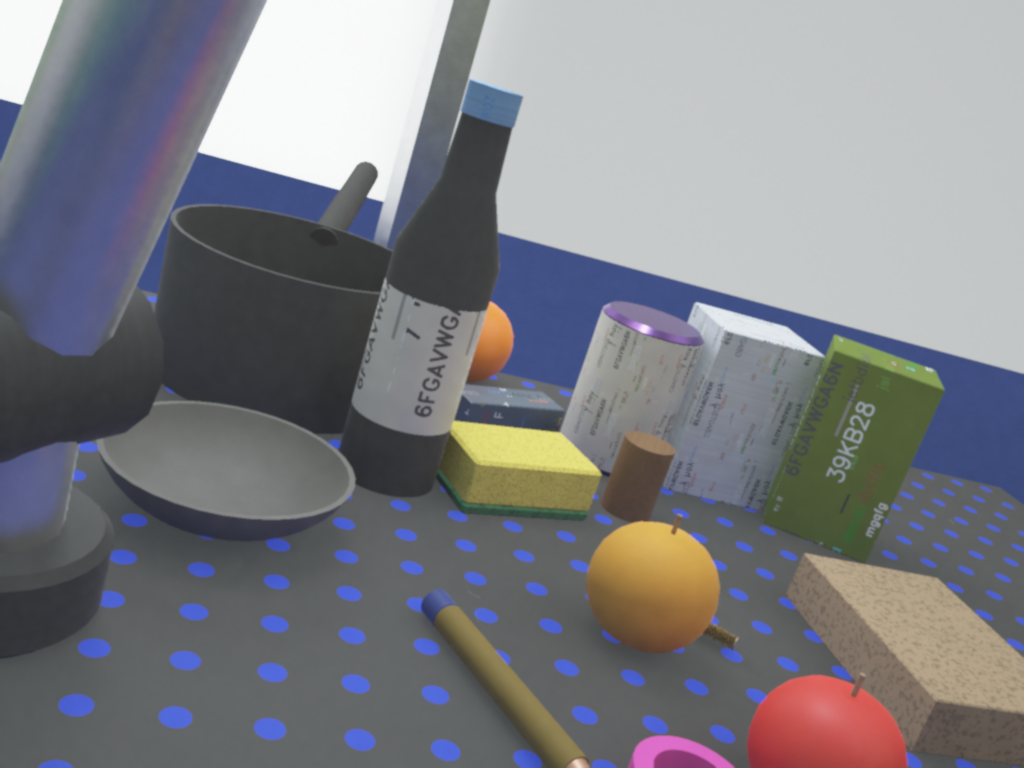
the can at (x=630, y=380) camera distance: 69.5 cm
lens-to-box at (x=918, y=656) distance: 52.7 cm
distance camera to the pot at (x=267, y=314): 60.0 cm
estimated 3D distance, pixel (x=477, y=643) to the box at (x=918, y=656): 23.8 cm
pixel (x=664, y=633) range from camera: 48.4 cm
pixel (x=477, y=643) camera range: 44.7 cm
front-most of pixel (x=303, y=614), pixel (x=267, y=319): pixel (x=303, y=614)
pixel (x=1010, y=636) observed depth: 67.0 cm
